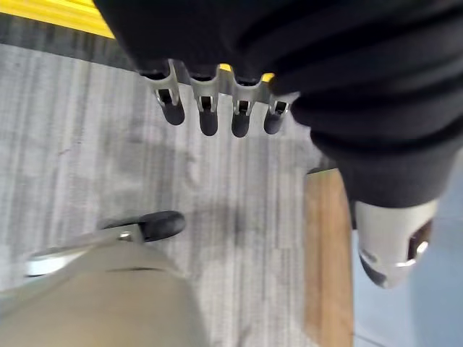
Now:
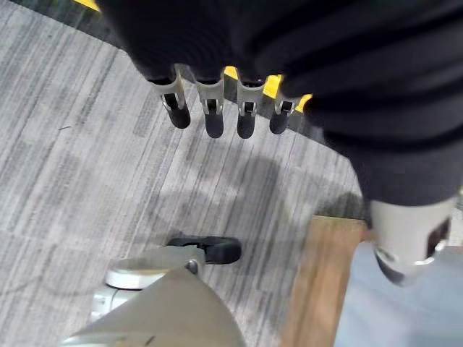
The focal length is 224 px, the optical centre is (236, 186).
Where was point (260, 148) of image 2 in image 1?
hidden
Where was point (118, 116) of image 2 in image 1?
[112, 128]
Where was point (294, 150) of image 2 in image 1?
hidden
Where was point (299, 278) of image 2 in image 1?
[306, 229]
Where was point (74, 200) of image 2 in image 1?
[97, 217]
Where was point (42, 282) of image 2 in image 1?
hidden
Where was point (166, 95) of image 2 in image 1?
on the gripper
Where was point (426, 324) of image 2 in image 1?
hidden
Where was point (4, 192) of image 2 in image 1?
[24, 229]
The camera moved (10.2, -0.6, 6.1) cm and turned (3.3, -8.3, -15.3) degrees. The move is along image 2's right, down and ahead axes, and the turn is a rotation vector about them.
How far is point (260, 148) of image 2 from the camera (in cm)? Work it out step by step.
In image 1: hidden, so can't triangulate
Depth by eye ≈ 61.3 cm
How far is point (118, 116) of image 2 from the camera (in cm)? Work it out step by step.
In image 1: (112, 128)
Lens distortion: small
Without the rotation = (112, 128) rotated by (-3.3, 8.3, 15.3) degrees = (169, 120)
Shift in x = 169 − 118 = 51 px
Pixels from centre = 169 − 236 = -67 px
Depth = (focal length × move right − pixels from centre × move ahead) / shift = (224 × 10.2 − (-67) × 6.1) / 51 = (2284.8 − (-408.7)) / 51 = 2693.5 / 51 = 52.8 cm
